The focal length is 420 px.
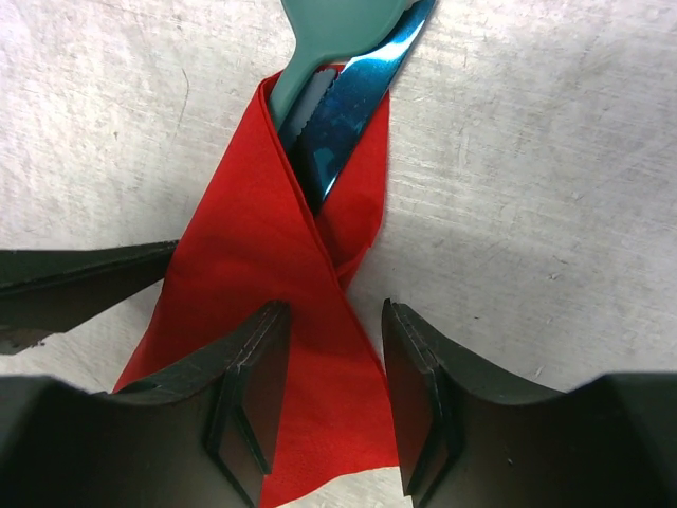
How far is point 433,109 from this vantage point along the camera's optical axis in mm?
124

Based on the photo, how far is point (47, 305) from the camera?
0.130 m

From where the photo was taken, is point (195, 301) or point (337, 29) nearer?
point (337, 29)

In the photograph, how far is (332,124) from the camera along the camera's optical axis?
0.433 ft

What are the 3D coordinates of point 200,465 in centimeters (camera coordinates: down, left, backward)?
(3.1, 2.0, -6.0)

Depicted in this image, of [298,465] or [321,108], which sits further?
[298,465]

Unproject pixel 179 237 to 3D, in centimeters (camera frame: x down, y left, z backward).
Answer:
(-0.6, 6.6, -17.4)

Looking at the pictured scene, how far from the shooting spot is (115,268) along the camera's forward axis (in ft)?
0.454

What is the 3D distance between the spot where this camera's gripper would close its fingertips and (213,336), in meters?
0.049

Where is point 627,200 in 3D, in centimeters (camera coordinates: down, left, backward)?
(-1.5, -8.1, -11.5)

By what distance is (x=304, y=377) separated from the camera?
0.160 meters

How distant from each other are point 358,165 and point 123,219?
11.1cm

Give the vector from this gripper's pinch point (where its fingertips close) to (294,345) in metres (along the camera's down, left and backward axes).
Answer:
(0.016, 0.013, -0.007)

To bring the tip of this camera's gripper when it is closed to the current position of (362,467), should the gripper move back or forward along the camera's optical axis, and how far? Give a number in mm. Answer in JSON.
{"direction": "forward", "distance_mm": 21}

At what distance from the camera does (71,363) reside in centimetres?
23.2

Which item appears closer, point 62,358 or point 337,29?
point 337,29

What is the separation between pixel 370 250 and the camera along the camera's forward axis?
147mm

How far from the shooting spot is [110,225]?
0.185 metres

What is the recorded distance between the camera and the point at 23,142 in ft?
0.608

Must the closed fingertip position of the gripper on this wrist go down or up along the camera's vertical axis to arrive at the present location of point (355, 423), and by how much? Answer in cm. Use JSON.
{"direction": "down", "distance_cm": 4.9}

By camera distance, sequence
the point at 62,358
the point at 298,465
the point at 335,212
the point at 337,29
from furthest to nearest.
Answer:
the point at 62,358 → the point at 298,465 → the point at 335,212 → the point at 337,29

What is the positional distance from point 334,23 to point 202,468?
0.115m

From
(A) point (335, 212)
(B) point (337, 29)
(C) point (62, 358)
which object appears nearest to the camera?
(B) point (337, 29)

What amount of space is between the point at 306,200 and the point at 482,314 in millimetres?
71

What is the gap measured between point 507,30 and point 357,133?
0.163 feet

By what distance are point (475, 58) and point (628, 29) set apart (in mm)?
36
